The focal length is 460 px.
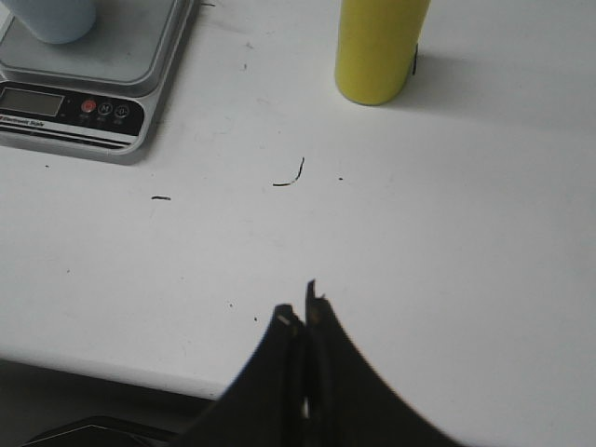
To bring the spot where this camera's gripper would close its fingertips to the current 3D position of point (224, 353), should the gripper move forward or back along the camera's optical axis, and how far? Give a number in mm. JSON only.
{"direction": "forward", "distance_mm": 212}

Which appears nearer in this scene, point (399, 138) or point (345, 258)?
point (345, 258)

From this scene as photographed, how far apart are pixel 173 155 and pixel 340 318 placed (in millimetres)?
195

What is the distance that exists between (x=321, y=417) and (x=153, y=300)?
0.973 feet

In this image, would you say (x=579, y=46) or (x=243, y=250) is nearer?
(x=243, y=250)

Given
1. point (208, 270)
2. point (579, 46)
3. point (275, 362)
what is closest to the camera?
point (275, 362)

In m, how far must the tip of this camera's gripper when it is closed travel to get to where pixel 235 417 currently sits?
0.05

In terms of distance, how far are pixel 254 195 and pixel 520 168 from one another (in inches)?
8.71

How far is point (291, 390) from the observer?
7.7 centimetres

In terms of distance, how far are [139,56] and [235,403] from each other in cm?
37.4

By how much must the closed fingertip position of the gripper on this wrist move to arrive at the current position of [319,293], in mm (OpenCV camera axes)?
(16, 29, 229)

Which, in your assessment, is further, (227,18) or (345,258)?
(227,18)

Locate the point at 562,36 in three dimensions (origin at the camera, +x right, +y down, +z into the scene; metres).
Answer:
(0.253, -0.167, 0.439)

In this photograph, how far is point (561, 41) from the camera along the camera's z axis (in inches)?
17.18

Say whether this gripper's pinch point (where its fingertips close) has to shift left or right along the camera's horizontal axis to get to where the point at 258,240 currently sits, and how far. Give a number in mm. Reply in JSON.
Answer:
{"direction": "left", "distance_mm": 32}

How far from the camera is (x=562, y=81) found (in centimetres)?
41.8

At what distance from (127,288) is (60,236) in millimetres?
72

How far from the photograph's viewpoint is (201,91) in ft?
1.37

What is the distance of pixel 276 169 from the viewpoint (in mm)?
386

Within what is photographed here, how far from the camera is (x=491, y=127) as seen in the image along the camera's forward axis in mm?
399

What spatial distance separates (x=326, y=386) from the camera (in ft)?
0.25

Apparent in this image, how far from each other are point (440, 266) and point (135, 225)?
241 millimetres

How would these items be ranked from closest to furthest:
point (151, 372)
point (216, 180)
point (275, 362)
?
1. point (275, 362)
2. point (151, 372)
3. point (216, 180)

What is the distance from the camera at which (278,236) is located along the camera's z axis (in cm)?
36.3

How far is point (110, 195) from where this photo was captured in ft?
1.24

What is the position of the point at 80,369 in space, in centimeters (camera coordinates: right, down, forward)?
(-15.1, 11.0, 32.7)

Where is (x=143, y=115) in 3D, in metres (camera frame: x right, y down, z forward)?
(-0.126, -0.081, 0.383)
